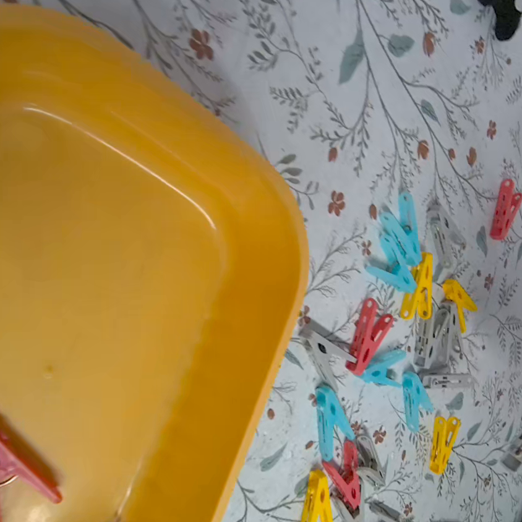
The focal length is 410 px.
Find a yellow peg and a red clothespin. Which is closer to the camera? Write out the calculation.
Yellow peg: at (316, 506), depth ≈ 32.2 cm
Red clothespin: at (511, 199), depth ≈ 43.2 cm
Comparison: 32.2 < 43.2
Answer: yellow peg
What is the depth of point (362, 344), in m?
0.327
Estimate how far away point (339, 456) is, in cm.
34.7
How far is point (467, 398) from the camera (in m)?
0.463
